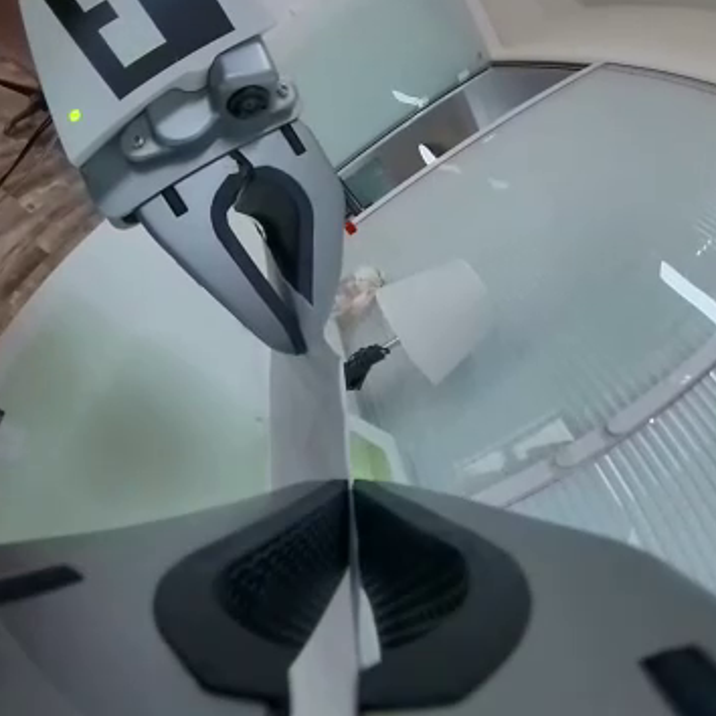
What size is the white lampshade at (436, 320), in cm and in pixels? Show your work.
Real span: about 14.1 cm
Opposite edges: (399, 341), (486, 294)
Span in the image = sqrt((486 - 399)^2 + (341 - 294)^2) = 99 px
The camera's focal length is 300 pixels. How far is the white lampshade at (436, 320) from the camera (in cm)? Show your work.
Depth = focal length * real span / span in the image = 300 * 14.1 / 99 = 42.7 cm
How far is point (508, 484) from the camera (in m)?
0.386
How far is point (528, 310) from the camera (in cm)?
52.0
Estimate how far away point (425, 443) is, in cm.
51.2
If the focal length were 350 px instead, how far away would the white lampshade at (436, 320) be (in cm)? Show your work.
Depth = focal length * real span / span in the image = 350 * 14.1 / 99 = 49.8 cm
